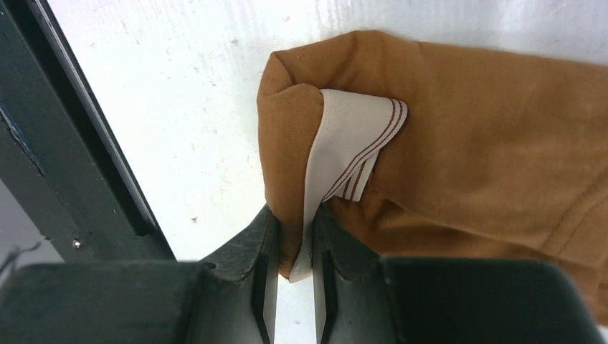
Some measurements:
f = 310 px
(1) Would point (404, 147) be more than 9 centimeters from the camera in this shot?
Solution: Yes.
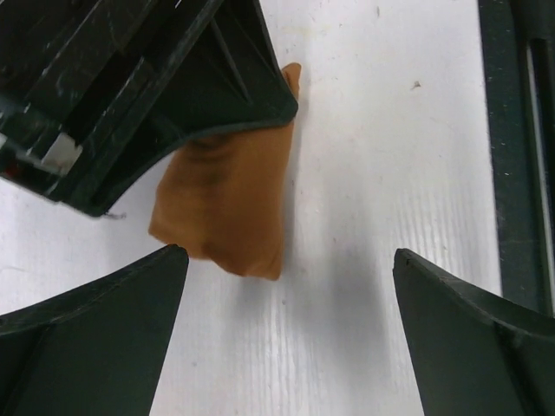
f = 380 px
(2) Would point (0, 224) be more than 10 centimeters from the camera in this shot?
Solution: Yes.
